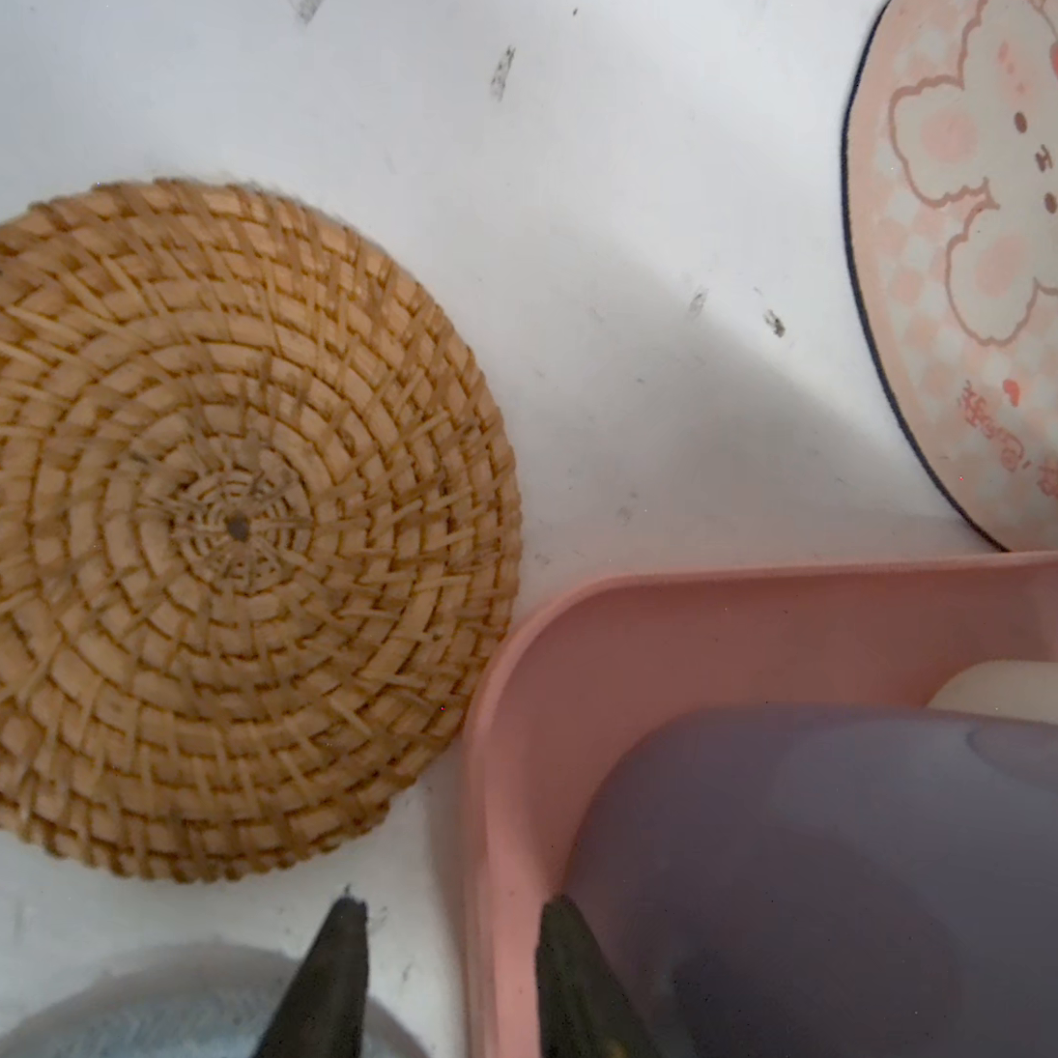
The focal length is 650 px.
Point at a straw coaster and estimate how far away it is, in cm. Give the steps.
Pixel: (166, 486)
Opposite edges: (16, 832), (317, 212)
Size in pixels = √((317 - 16)² + (832 - 212)²) = 689 px
True size ≈ 10.9 cm
Distance = focal length × true size / size in pixels = 650 × 10.9 / 689 = 10.3 cm
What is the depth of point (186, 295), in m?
0.111
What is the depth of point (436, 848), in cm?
12.3
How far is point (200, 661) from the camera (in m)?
0.110
